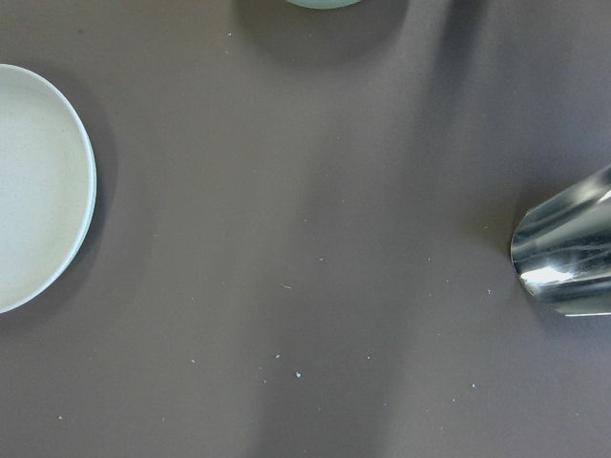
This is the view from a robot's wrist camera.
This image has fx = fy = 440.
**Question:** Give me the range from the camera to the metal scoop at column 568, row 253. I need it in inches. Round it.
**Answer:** 11 inches.

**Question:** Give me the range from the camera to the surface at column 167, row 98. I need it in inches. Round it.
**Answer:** 14 inches.

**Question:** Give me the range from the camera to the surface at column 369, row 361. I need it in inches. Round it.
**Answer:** 12 inches.

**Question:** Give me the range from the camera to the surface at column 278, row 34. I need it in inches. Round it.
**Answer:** 13 inches.

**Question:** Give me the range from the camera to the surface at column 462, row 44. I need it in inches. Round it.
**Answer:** 12 inches.

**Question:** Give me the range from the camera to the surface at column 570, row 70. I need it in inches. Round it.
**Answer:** 12 inches.

